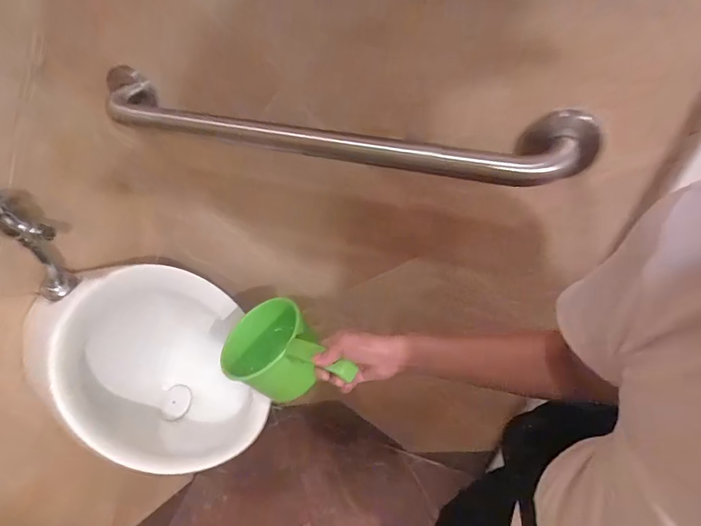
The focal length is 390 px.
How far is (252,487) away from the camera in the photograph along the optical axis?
113.5cm

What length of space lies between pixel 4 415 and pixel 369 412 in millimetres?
751

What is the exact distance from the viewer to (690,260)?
18.7 centimetres

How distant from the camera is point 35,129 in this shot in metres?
0.60

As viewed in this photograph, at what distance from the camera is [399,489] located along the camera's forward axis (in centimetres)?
113.3

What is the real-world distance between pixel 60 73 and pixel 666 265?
2.435 feet

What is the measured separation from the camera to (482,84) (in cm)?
41.3

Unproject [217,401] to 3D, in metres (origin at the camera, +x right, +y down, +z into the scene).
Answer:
(-0.308, 0.320, 0.901)

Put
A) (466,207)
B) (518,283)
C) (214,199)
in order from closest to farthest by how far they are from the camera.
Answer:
(466,207) → (518,283) → (214,199)

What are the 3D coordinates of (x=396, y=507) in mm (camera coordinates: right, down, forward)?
(129, 681, 1107)

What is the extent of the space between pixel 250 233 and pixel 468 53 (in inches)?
18.89

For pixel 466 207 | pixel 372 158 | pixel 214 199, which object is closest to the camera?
pixel 372 158

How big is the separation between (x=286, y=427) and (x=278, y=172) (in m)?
0.93

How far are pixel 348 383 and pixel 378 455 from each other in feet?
2.69

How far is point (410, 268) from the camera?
63.3 cm

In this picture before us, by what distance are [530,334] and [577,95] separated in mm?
247

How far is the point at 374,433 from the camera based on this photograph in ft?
4.00

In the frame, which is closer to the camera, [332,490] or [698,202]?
[698,202]

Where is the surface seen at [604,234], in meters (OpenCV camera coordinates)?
(0.307, -0.035, 0.475)

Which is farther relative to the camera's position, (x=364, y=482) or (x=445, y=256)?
(x=364, y=482)

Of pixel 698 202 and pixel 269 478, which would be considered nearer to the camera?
pixel 698 202

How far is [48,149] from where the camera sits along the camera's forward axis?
24.83 inches

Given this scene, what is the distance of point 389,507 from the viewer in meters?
1.11
